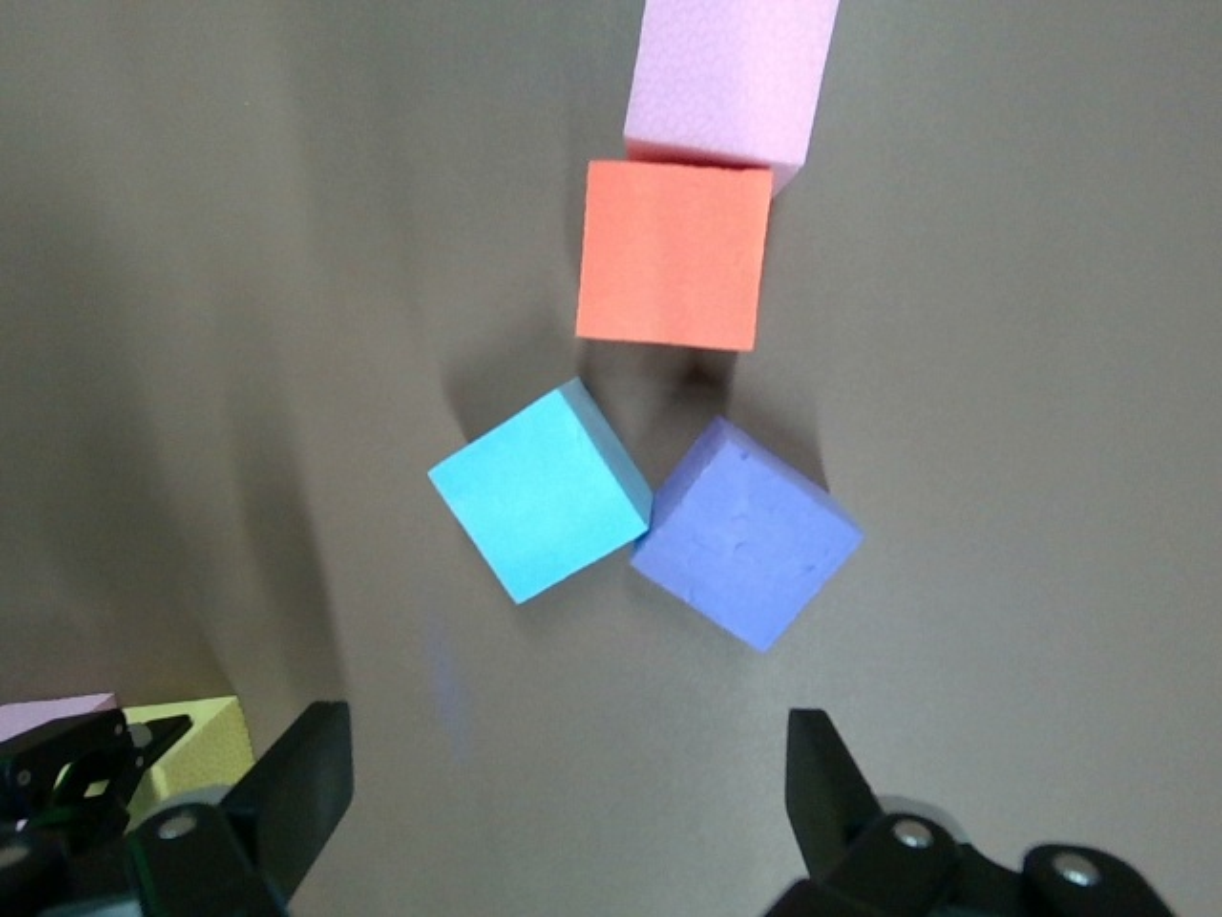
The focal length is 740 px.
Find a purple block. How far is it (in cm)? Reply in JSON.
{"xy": [749, 535], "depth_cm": 26.8}
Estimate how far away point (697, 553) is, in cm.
27.0
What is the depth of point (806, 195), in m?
0.299
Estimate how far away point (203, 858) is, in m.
0.095
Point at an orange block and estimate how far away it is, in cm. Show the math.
Location: (673, 249)
Opposite edges: (582, 246), (763, 260)
Size in pixels = √((763 - 582)² + (260 - 246)²) = 182 px
True size ≈ 6.2 cm
Depth = focal length · true size / size in pixels = 740 · 6.2 / 182 = 25.2 cm
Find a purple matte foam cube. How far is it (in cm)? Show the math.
Location: (728, 77)
Opposite edges: (636, 62), (817, 98)
Size in pixels = √((817 - 636)² + (98 - 62)²) = 185 px
True size ≈ 5.9 cm
Depth = focal length · true size / size in pixels = 740 · 5.9 / 185 = 23.6 cm
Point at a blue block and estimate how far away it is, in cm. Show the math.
Location: (545, 491)
Opposite edges: (502, 425), (591, 563)
Size in pixels = √((591 - 502)² + (563 - 425)²) = 164 px
True size ≈ 6.0 cm
Depth = focal length · true size / size in pixels = 740 · 6.0 / 164 = 27.1 cm
